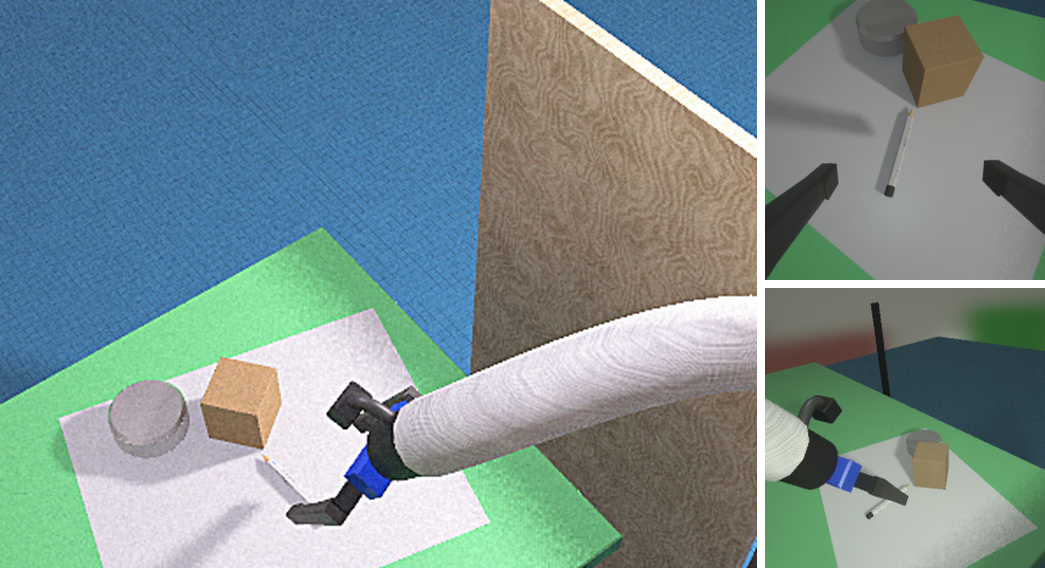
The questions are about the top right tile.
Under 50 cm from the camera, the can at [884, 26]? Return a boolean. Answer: True
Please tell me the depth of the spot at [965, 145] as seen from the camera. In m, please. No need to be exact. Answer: 0.25
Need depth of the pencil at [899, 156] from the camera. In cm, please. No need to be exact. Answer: 23
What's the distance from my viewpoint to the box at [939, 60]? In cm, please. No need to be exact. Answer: 20
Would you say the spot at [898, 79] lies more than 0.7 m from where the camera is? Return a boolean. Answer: False
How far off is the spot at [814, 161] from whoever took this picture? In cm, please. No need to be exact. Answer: 23
